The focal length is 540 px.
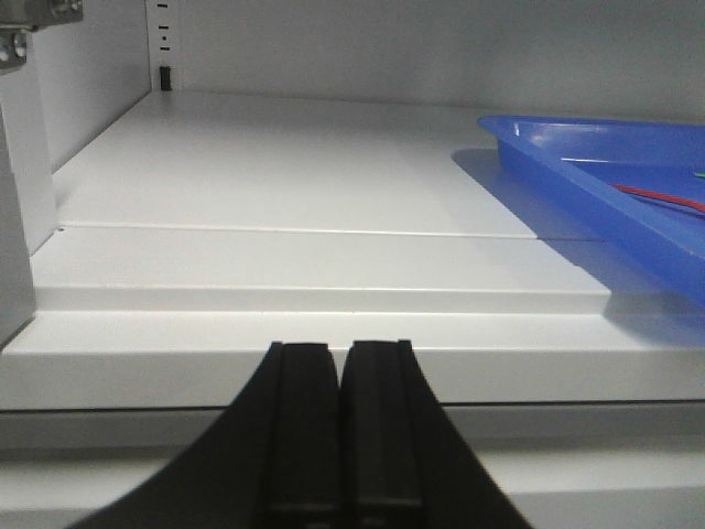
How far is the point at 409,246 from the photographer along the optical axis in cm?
24.9

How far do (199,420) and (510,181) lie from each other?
24.8cm

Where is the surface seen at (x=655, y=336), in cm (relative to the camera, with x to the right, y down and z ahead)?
(12.0, 3.6, 20.6)

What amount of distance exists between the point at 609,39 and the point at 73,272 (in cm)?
59.2

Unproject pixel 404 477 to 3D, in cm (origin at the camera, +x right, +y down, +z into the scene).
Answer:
(0.9, 3.2, 7.3)

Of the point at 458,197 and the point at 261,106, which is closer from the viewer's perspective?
the point at 458,197

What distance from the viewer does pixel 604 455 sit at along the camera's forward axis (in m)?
0.217

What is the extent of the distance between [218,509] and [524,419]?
0.553 ft

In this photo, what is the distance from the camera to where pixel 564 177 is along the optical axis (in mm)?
264

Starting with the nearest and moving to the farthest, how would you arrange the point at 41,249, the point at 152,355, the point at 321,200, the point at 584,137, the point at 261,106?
1. the point at 152,355
2. the point at 41,249
3. the point at 321,200
4. the point at 584,137
5. the point at 261,106

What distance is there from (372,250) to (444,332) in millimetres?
59

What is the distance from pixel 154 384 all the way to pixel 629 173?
34.2 centimetres

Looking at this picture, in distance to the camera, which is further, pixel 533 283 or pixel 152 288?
pixel 533 283

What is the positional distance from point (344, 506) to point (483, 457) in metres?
0.167

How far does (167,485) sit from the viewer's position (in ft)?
0.221

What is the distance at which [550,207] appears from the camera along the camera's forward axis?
306 mm

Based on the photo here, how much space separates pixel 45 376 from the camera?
0.176 metres

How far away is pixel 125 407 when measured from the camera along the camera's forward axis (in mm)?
184

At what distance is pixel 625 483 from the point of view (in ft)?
0.708

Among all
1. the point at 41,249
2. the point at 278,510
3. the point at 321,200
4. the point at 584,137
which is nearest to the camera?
the point at 278,510

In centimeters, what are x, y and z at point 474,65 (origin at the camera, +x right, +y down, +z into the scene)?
(14.5, -18.7, 58.1)

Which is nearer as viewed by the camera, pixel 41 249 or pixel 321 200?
pixel 41 249

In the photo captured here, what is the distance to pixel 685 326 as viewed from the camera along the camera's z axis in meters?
0.213
